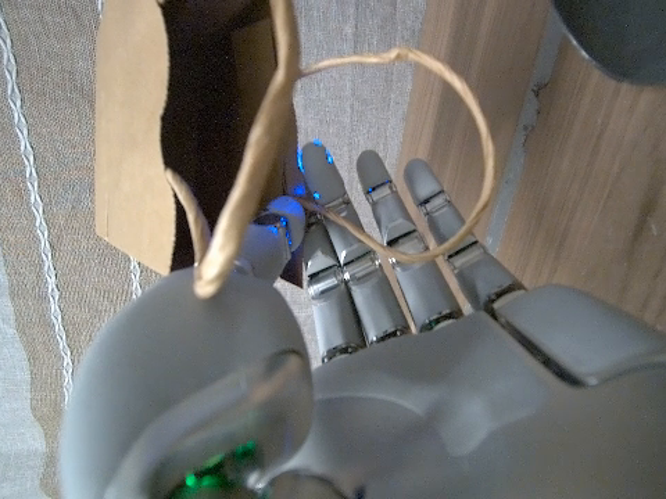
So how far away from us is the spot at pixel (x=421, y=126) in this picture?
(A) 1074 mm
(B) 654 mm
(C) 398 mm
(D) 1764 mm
C
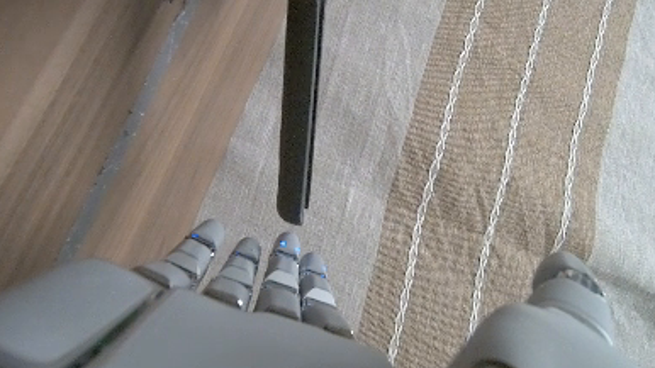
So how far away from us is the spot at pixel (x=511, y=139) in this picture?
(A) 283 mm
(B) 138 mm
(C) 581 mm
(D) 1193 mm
C
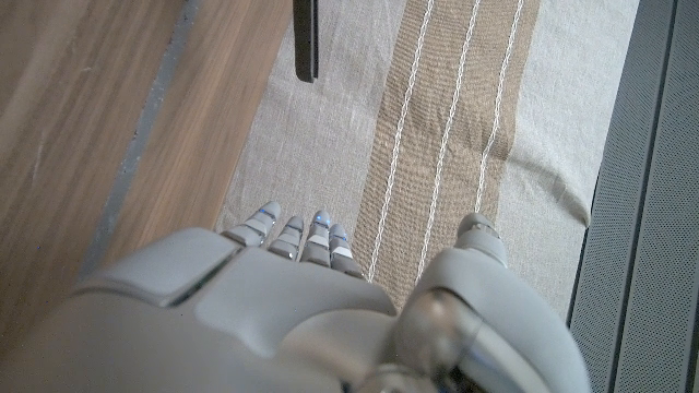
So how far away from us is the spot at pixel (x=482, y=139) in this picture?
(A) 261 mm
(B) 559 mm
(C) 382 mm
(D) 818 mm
B
